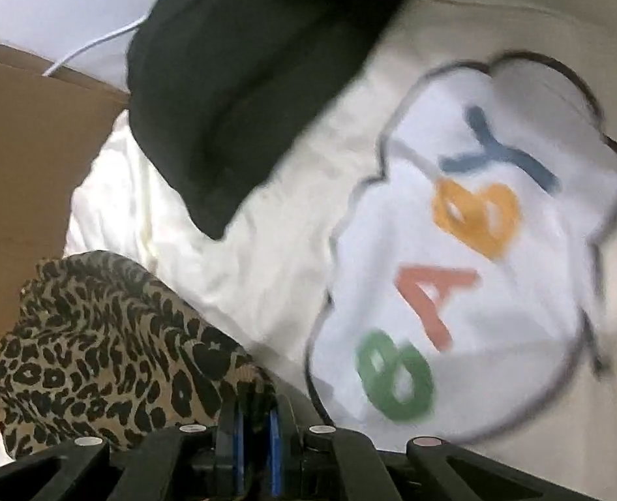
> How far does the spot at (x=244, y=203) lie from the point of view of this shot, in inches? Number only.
11.7
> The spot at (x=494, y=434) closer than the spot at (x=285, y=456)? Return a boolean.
False
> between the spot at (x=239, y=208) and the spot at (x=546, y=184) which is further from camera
spot at (x=239, y=208)
